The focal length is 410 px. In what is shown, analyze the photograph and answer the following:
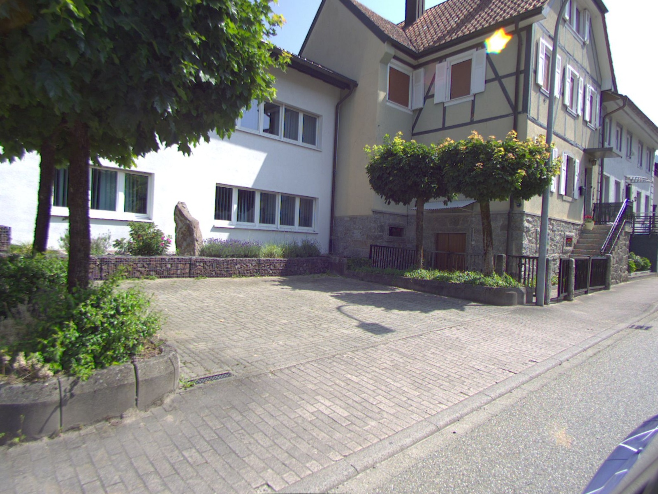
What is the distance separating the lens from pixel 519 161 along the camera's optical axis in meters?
8.51

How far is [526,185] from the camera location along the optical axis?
29.7ft

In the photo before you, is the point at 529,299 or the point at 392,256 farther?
the point at 392,256

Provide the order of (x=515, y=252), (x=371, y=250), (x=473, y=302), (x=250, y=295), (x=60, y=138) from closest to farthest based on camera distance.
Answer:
(x=60, y=138), (x=250, y=295), (x=473, y=302), (x=515, y=252), (x=371, y=250)

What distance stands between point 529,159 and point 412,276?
377 centimetres

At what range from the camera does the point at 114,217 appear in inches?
383

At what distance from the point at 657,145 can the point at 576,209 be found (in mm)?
13585

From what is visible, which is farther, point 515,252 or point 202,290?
point 515,252

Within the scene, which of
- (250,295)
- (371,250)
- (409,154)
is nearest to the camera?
(250,295)

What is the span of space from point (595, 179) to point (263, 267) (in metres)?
13.7

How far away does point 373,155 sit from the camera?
36.3 ft

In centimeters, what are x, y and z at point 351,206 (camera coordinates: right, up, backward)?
(77, 140, -1453)

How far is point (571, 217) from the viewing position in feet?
48.3

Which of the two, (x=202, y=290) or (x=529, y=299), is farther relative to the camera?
(x=529, y=299)

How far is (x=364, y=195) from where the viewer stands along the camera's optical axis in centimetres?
1406

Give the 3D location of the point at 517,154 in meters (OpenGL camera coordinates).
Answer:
(3.81, 1.80, -8.54)

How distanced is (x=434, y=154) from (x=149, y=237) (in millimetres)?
7096

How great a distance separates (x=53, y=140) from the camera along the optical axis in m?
4.93

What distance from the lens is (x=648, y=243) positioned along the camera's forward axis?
1968cm

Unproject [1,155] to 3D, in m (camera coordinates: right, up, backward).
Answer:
(-3.90, 1.04, -4.61)

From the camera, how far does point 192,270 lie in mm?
9725

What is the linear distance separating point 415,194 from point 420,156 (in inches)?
38.5

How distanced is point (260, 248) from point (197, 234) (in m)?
2.42
